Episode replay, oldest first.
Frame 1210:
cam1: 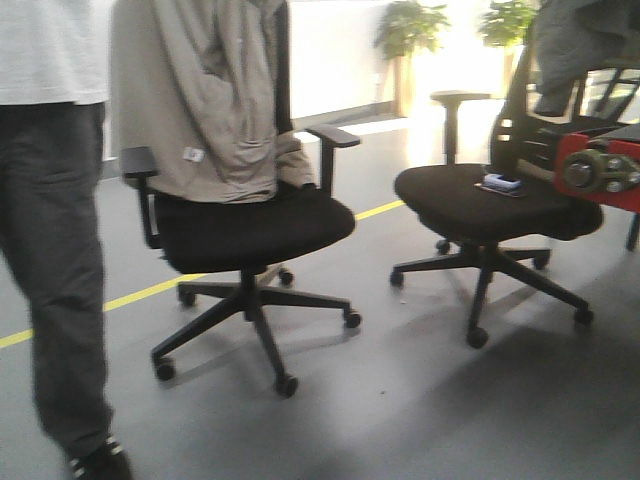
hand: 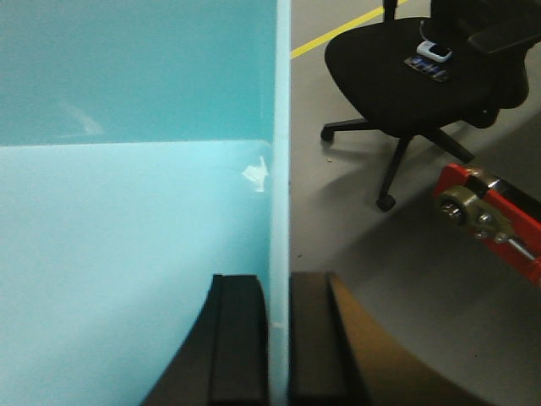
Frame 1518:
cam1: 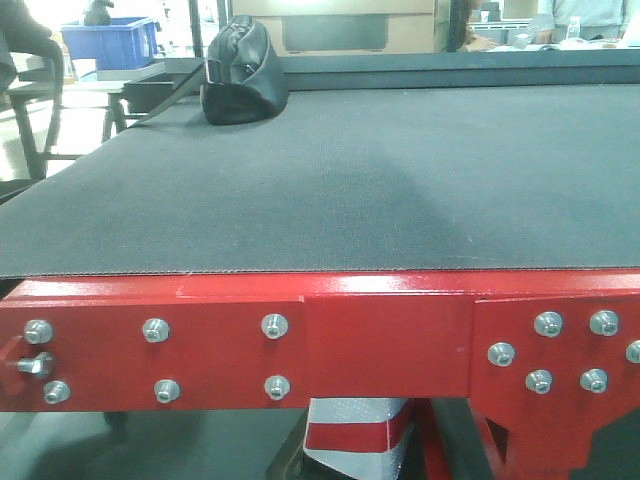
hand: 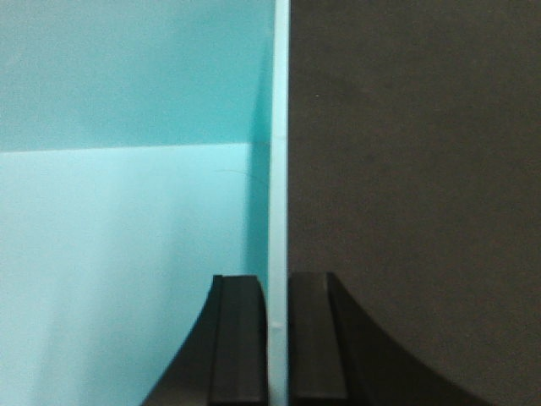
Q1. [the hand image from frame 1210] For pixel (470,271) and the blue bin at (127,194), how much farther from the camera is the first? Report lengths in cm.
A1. 106.3 centimeters

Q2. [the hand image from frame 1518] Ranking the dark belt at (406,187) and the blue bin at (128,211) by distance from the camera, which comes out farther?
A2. the dark belt

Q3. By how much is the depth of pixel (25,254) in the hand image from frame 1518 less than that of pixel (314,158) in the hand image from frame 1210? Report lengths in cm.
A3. 123.1 centimeters

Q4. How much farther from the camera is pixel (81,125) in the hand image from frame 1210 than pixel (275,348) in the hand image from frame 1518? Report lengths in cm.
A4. 15.8 centimeters

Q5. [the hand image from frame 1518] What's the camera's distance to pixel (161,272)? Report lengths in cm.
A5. 20.9 centimeters

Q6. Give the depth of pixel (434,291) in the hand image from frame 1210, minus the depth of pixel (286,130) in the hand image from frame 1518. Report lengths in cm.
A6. 106.4 centimeters

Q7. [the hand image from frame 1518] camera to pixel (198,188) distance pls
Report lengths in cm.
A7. 23.6 centimeters

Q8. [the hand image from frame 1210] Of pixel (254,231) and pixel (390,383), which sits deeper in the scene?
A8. pixel (254,231)

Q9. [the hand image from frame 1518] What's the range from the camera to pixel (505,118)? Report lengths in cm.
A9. 54.1 centimeters

